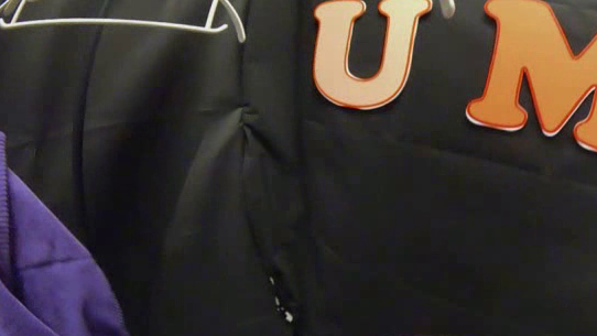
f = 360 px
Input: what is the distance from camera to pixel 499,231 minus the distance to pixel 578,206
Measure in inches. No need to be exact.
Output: 5 inches
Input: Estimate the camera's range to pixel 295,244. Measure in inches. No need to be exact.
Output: 46 inches
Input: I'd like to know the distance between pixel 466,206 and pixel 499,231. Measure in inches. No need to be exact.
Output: 4 inches
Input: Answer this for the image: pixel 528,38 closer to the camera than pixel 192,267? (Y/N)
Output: Y
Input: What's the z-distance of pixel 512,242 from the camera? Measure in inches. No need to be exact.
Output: 23 inches
